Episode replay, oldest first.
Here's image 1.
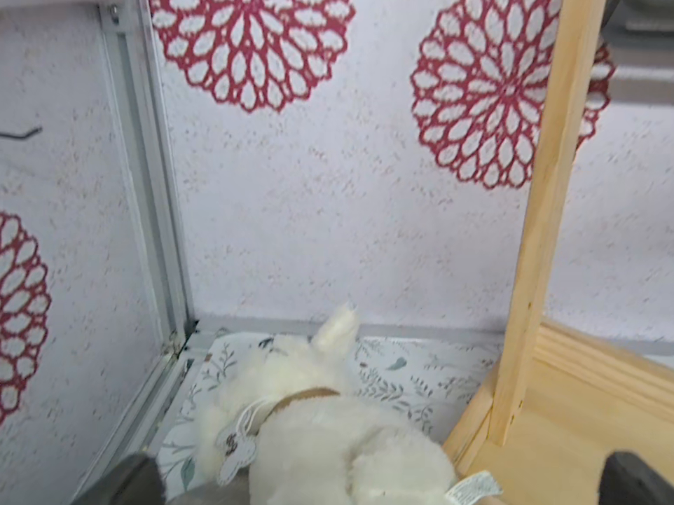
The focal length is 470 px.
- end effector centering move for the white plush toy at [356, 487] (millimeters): left by 21; down by 171
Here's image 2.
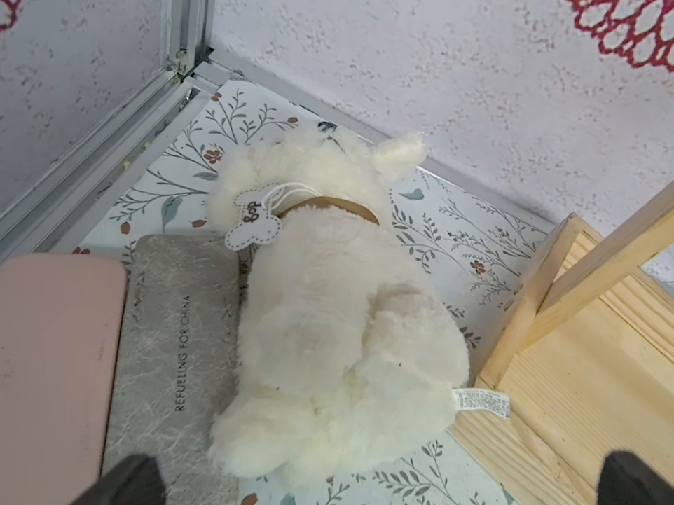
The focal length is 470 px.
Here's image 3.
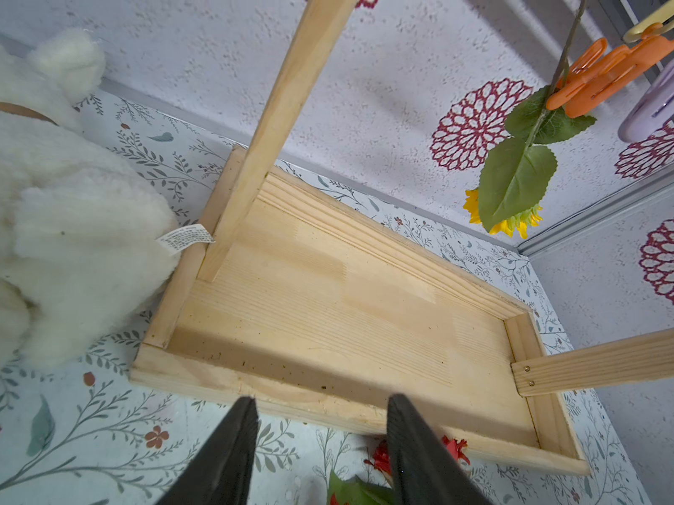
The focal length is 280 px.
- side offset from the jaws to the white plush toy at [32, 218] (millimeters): left by 140
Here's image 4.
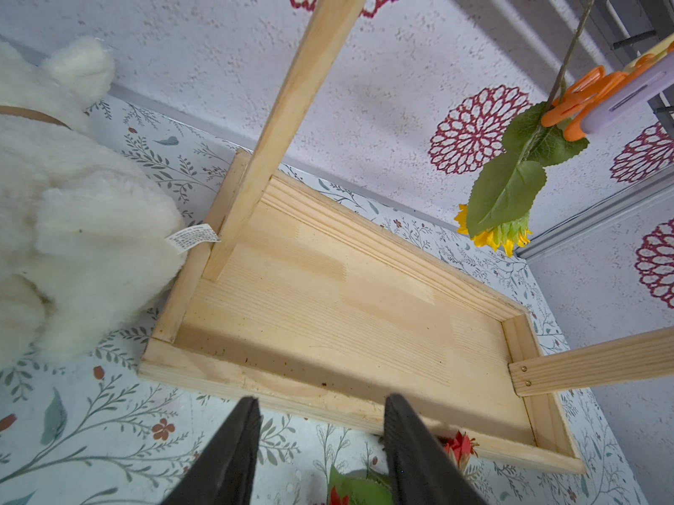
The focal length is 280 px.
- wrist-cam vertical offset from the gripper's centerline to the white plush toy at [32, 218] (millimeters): up by 38
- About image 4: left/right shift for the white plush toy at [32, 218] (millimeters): left by 146
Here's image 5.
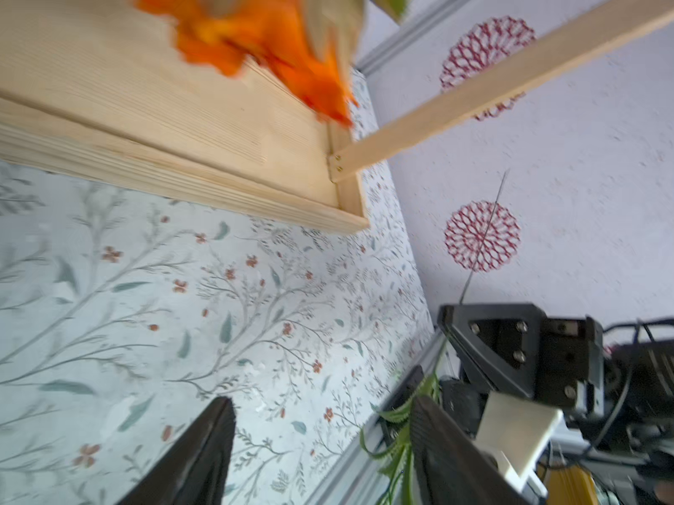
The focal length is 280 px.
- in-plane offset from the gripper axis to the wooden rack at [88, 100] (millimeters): left by 211; up by 87
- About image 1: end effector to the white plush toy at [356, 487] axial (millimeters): 116
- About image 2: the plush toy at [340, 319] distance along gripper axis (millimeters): 120
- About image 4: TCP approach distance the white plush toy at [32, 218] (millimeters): 69
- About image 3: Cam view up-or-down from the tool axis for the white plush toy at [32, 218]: up
